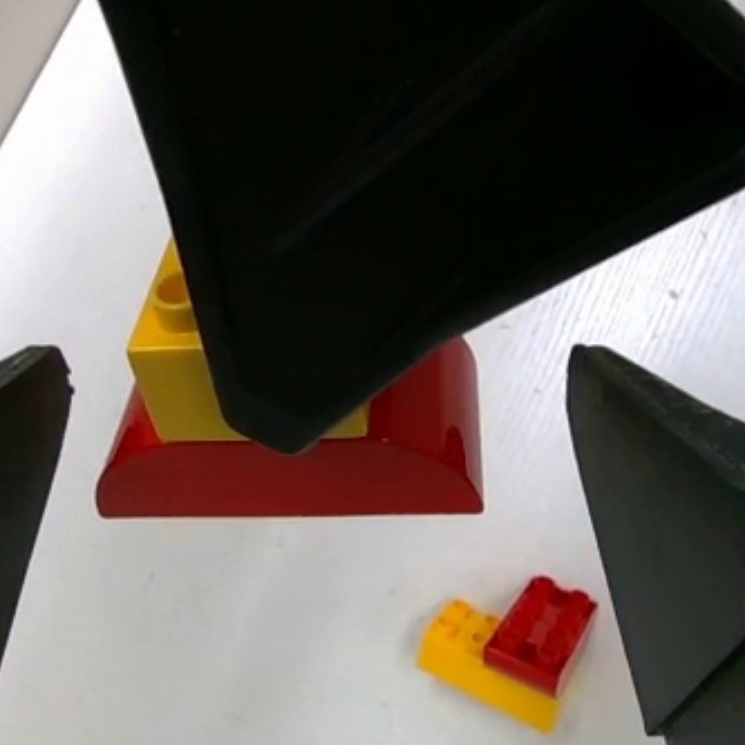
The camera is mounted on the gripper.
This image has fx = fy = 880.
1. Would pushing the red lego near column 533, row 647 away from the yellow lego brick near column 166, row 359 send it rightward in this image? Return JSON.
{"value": "yes"}
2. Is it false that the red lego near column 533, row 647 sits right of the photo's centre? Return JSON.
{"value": "no"}
